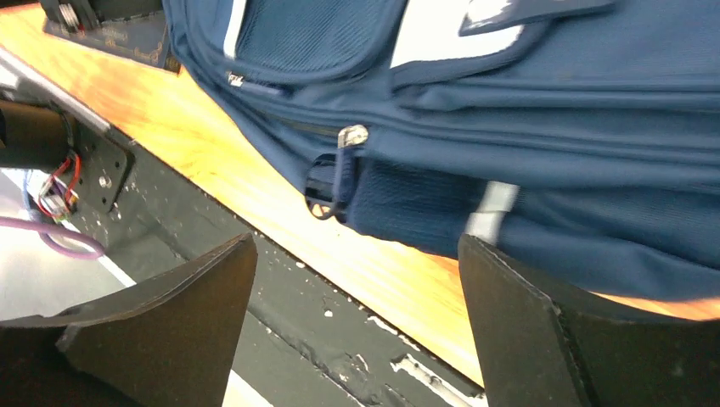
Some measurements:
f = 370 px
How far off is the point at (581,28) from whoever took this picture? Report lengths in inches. approx. 5.3 inches
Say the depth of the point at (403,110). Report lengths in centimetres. approx. 18.2 centimetres
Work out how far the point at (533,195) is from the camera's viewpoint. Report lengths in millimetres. approx. 155 millimetres
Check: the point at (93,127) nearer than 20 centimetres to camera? nope
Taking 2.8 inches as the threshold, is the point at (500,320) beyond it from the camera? yep
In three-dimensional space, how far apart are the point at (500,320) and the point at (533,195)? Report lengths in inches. approx. 2.8 inches
